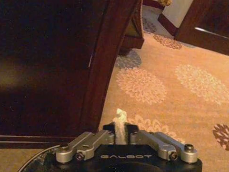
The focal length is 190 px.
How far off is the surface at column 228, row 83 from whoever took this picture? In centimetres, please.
146 cm

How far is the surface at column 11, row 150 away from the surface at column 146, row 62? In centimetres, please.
100 cm

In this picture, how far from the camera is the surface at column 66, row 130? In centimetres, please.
67 cm

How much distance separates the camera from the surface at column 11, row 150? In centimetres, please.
63 cm

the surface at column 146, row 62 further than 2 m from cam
No

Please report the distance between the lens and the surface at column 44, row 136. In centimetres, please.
66 cm

